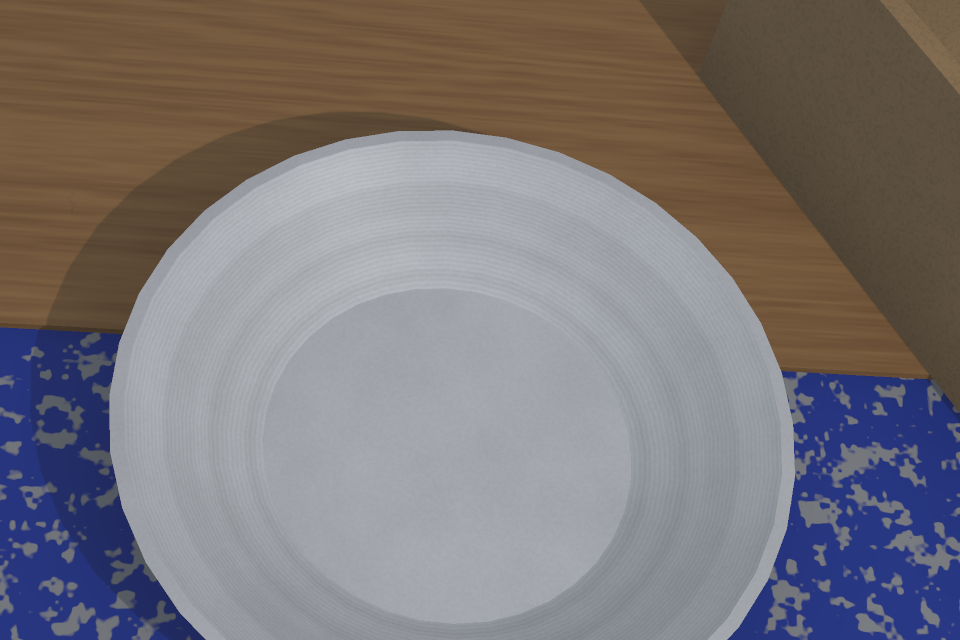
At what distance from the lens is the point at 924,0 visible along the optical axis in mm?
504

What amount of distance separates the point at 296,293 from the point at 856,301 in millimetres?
143

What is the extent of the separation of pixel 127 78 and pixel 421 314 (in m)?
0.10

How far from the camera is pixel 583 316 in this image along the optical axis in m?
0.43

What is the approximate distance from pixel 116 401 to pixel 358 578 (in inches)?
2.57

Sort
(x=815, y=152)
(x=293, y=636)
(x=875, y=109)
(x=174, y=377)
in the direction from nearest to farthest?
(x=293, y=636) → (x=174, y=377) → (x=875, y=109) → (x=815, y=152)

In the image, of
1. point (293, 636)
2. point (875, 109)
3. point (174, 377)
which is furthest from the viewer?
point (875, 109)

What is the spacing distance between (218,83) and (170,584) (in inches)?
5.85

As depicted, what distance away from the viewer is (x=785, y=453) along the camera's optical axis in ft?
1.31

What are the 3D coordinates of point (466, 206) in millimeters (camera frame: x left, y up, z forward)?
(3, 28, 432)

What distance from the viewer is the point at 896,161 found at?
0.42 meters

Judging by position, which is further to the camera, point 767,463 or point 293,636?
point 767,463

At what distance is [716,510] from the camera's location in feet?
1.31

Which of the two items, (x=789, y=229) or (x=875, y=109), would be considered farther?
(x=789, y=229)

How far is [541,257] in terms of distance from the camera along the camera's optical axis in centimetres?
43.3

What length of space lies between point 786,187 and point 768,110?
0.070ft

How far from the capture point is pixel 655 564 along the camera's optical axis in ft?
1.30

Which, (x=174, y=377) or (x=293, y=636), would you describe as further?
(x=174, y=377)

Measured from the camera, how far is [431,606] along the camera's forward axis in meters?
0.39

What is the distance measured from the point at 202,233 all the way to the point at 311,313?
0.03 meters

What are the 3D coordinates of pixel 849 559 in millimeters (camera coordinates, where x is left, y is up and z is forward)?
(-87, -56, 417)

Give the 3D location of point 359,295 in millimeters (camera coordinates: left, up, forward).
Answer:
(29, 6, 426)

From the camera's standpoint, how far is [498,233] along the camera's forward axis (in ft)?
1.42
